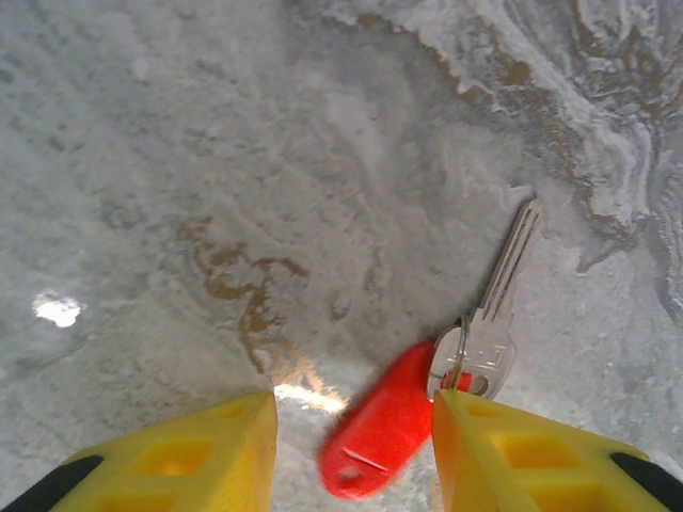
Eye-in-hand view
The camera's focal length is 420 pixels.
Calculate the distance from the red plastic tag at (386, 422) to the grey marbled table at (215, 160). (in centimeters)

About 7.3 centimeters apart.

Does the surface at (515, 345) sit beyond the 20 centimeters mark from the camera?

no

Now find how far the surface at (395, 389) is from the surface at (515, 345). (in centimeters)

That's roughly 3.4 centimeters.

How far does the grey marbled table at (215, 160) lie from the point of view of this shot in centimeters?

7.9 centimeters, roughly.

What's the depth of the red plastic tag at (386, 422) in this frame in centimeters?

That's 10.3 centimeters.

